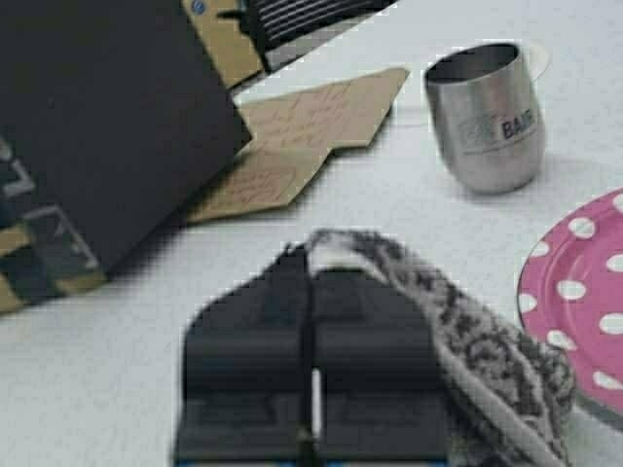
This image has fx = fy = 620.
Input: I'm curious how wide the silver steel cup is. (in centimeters) Round it.
Output: 8 centimetres.
Input: What distance separates the silver steel cup from the camera? (in centimeters) Round it.
Output: 45 centimetres.
Input: wondering how long the silver steel cup is
(in centimeters) Round it.
Output: 12 centimetres.
